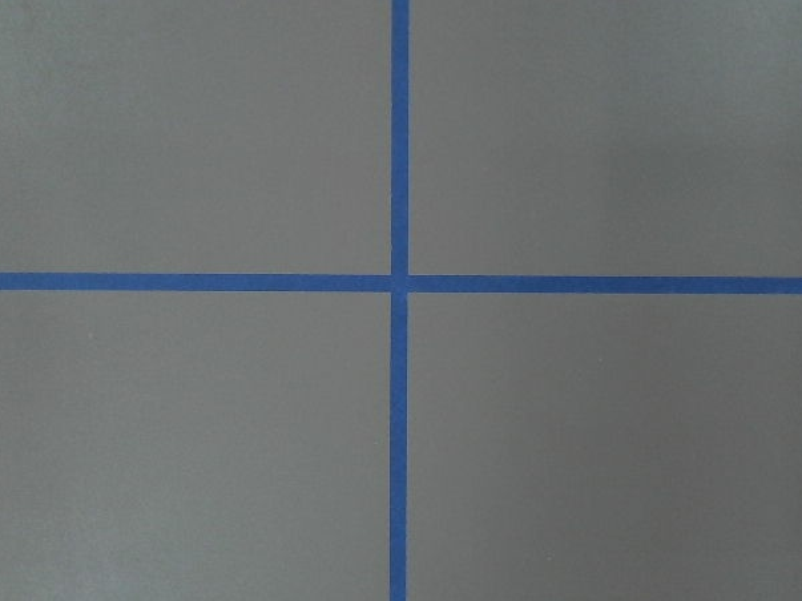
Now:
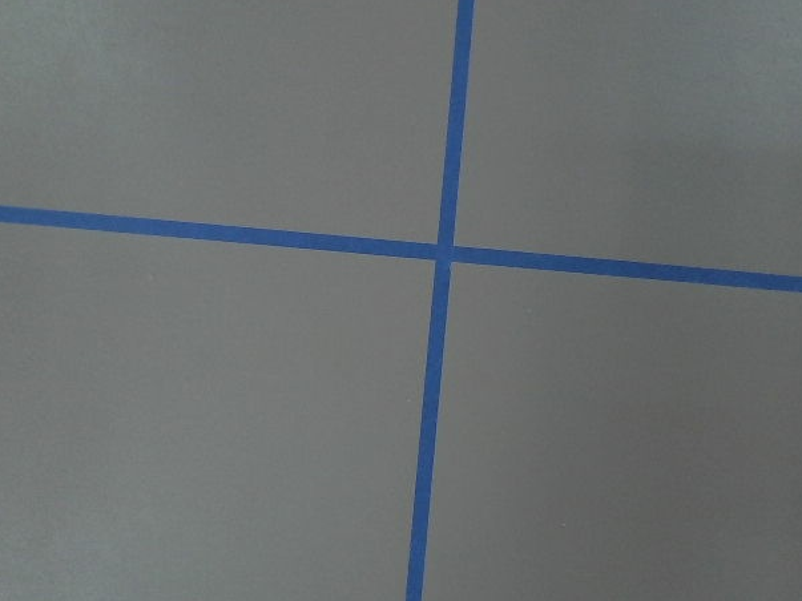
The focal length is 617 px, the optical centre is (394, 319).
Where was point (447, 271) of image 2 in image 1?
[404, 303]
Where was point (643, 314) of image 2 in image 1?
[616, 331]
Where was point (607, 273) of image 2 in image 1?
[575, 290]
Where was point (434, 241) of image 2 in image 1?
[387, 272]
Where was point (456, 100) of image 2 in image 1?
[399, 118]
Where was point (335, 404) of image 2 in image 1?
[297, 452]
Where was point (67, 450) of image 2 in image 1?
[23, 520]
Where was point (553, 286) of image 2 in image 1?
[519, 309]
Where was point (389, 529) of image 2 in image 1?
[364, 577]
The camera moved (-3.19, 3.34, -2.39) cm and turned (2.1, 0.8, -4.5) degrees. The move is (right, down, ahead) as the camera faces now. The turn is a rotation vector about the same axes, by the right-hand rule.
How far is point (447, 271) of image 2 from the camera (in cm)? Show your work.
Same point in image 1: (404, 303)
Lens distortion: small
Corrected for the turn = (404, 303) rotated by (-2.1, -0.8, 4.5) degrees = (396, 326)
Parallax in y = 326 - 271 = 55 px
Pixels from centre = 326 - 319 = 7 px
Depth = (focal length * move down - pixels from centre * move ahead) / parallax = (617 * 3.34 - 7 * (-2.39)) / 55 = (2060.78 - (-16.73)) / 55 = 2077.51 / 55 = 37.8 cm
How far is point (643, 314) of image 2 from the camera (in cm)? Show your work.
Same point in image 1: (616, 331)
Lens distortion: small
Corrected for the turn = (616, 331) rotated by (-2.1, -0.8, 4.5) degrees = (604, 371)
Parallax in y = 371 - 314 = 57 px
Pixels from centre = 371 - 319 = 52 px
Depth = (focal length * move down - pixels from centre * move ahead) / parallax = (617 * 3.34 - 52 * (-2.39)) / 57 = (2060.78 - (-124.28)) / 57 = 2185.06 / 57 = 38.3 cm
